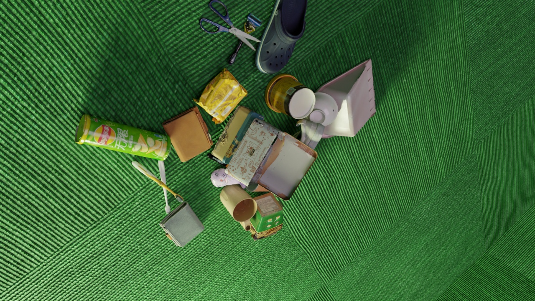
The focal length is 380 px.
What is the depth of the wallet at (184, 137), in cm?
105.2
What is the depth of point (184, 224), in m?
1.147
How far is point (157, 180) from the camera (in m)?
1.053
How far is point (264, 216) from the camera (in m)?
1.189
